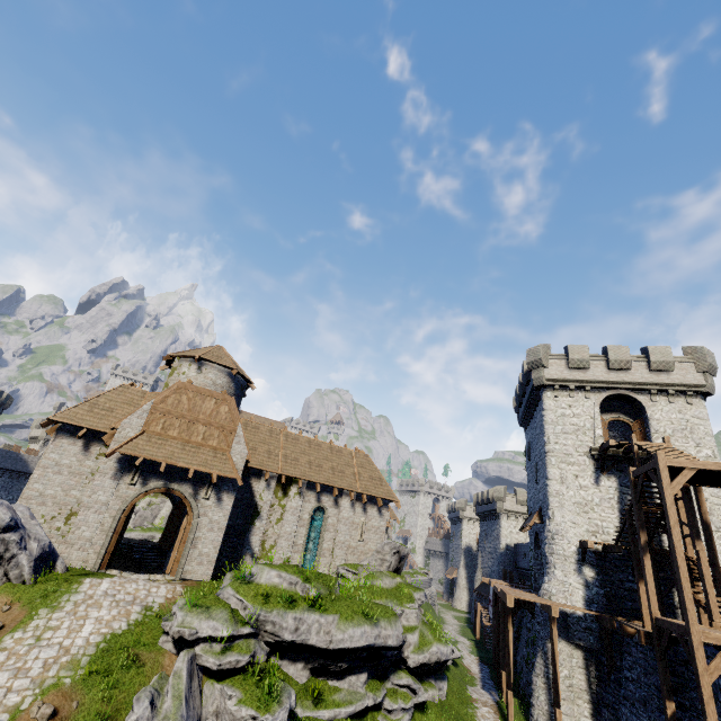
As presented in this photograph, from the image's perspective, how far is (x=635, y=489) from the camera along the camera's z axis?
16.9 m

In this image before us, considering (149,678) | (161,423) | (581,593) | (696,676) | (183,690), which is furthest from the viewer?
(581,593)

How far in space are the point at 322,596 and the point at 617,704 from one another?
15.3 meters

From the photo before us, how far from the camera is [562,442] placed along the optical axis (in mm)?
25172

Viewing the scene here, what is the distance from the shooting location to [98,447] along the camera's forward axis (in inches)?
765

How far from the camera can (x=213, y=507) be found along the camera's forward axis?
18.6m

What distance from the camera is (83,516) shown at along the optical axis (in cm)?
1600

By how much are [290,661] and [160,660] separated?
14.7 feet

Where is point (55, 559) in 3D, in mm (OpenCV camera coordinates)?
(-12323, 8041, 14578)

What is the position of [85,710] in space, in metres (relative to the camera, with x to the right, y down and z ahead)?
(-7.24, 9.20, 9.48)

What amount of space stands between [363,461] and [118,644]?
61.4 feet

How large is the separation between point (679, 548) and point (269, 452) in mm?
20880

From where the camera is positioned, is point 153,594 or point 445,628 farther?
point 445,628

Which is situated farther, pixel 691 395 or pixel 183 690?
pixel 691 395

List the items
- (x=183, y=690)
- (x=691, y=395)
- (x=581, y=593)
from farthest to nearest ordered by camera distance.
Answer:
(x=691, y=395) → (x=581, y=593) → (x=183, y=690)

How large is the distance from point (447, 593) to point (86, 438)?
2752 inches

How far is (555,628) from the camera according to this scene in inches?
740

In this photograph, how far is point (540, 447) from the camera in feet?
89.5

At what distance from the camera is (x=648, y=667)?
15.4 meters

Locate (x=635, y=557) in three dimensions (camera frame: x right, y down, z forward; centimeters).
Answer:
(1343, 959, 1758)

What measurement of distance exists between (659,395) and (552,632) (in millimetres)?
17021

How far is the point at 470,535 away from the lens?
64.8 meters

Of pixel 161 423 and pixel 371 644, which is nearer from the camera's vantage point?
pixel 371 644
